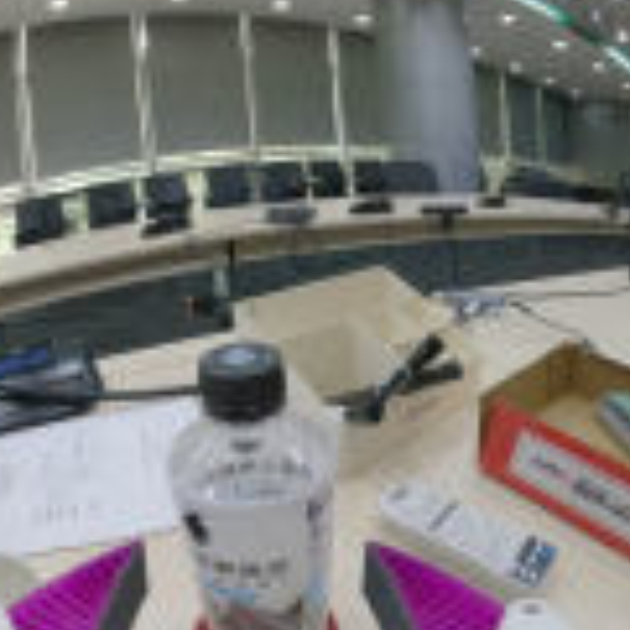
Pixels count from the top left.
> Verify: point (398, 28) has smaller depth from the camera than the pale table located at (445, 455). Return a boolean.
false
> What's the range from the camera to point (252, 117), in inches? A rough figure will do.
Maybe 203 inches.
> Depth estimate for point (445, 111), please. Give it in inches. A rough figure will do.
About 159 inches from the camera.
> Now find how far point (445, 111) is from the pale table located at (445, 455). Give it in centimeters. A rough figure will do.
Somewhere around 439 centimeters.
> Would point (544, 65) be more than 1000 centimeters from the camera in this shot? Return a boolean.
false
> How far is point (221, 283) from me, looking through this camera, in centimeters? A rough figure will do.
That's 206 centimeters.
